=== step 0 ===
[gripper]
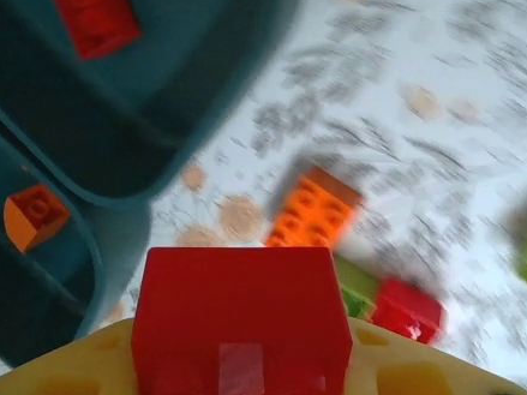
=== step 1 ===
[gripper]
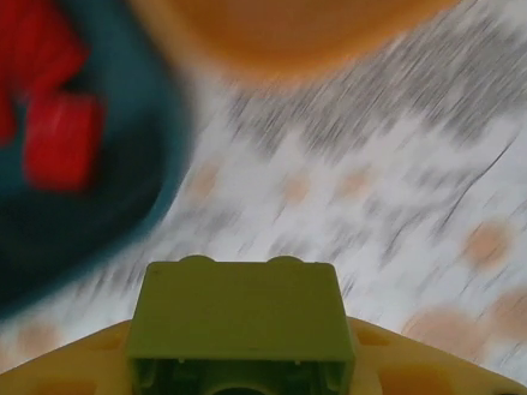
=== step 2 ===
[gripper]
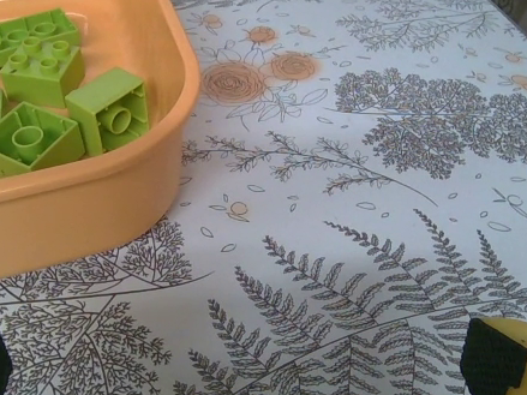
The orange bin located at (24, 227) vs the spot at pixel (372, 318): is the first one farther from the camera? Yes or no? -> No
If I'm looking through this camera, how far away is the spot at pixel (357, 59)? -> 297 mm
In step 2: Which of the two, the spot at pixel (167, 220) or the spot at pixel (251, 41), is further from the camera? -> The spot at pixel (251, 41)
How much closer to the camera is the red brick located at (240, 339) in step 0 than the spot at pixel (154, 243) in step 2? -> 138 mm
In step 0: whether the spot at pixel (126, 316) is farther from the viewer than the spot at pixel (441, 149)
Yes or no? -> Yes
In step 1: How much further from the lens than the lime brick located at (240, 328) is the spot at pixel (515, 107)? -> 153 mm
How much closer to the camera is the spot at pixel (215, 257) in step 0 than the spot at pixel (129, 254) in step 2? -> 122 mm
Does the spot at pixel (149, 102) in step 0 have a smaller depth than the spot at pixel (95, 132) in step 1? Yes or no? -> No
